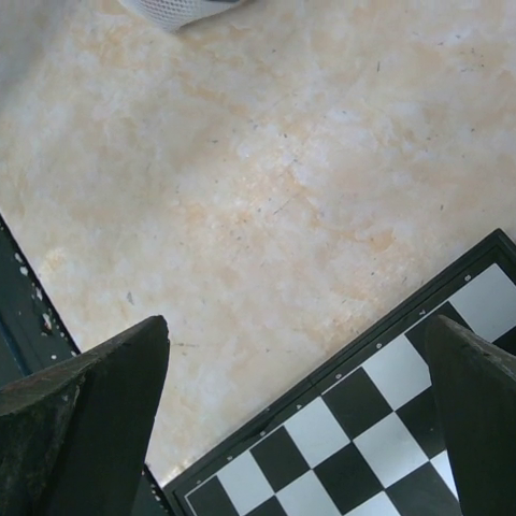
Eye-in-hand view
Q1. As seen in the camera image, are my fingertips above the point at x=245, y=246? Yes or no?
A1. no

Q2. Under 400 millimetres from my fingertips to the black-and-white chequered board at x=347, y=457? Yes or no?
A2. yes

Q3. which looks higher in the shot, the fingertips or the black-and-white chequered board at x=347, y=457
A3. the fingertips

